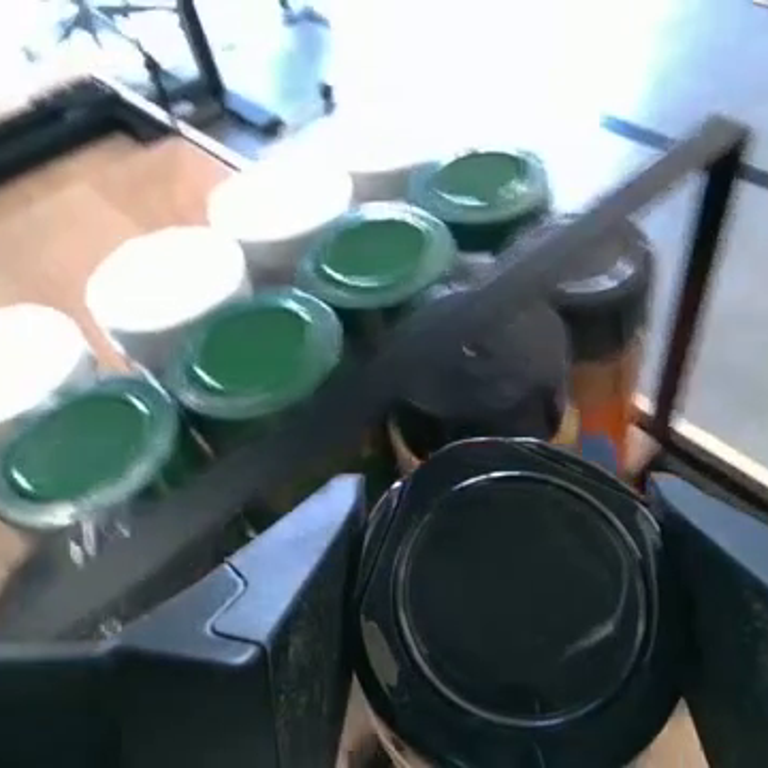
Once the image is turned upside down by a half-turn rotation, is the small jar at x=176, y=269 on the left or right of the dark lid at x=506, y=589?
Right
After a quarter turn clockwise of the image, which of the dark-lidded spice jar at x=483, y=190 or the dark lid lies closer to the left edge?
The dark lid
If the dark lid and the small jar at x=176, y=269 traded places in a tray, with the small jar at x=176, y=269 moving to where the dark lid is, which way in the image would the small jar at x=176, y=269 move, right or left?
Right
